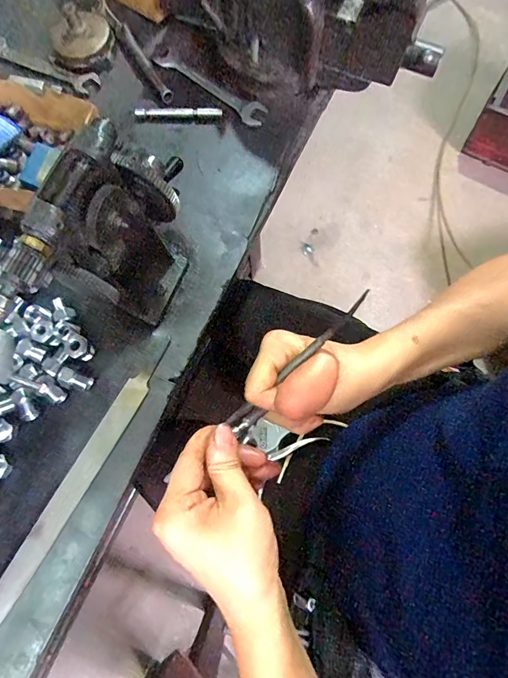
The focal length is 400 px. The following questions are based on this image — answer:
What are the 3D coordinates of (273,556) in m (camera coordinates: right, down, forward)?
(0.012, 0.134, 0.249)

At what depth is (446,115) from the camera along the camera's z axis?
123.9 centimetres

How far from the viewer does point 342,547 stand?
0.444 meters

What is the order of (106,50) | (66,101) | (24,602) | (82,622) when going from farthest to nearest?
(82,622) > (106,50) > (66,101) > (24,602)

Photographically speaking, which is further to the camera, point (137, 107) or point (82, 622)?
point (82, 622)

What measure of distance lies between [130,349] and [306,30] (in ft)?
1.329

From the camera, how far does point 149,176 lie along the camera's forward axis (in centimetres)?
33.1

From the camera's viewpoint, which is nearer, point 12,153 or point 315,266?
point 12,153

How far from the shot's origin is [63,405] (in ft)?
1.322

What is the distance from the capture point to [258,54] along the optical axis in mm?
489

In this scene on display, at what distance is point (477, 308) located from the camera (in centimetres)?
31.7

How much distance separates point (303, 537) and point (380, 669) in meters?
0.135

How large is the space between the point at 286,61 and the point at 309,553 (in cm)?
57.9

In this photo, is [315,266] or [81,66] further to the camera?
[315,266]

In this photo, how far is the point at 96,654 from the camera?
2.720ft

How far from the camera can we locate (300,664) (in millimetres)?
248

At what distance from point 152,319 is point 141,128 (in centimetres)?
25.3

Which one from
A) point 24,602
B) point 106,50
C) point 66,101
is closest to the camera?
point 24,602

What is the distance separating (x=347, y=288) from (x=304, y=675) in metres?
0.937

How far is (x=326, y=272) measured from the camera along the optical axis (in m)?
1.104

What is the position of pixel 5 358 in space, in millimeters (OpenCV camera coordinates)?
(-157, 12, 255)

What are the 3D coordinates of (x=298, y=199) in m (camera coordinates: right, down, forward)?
(0.126, -0.392, 1.138)

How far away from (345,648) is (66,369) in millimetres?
388
